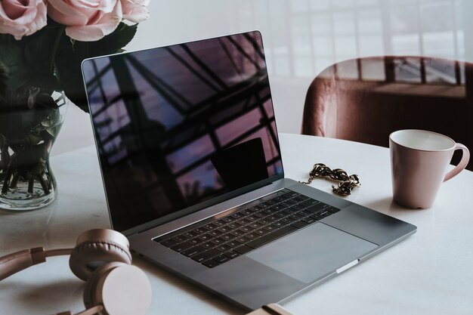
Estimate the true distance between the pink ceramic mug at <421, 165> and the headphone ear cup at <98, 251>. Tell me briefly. Somewhere around 0.49m.
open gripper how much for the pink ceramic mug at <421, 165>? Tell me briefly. Just about 0.11m.
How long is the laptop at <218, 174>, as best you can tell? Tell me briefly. That's around 0.45m.
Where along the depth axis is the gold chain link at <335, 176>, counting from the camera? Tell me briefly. 1.44m or so.
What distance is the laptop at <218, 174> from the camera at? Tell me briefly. The camera is 1.34m from the laptop at <218, 174>.
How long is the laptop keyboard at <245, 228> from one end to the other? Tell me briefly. close to 0.25m
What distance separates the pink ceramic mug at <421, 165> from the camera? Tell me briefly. Maybe 1.29m.
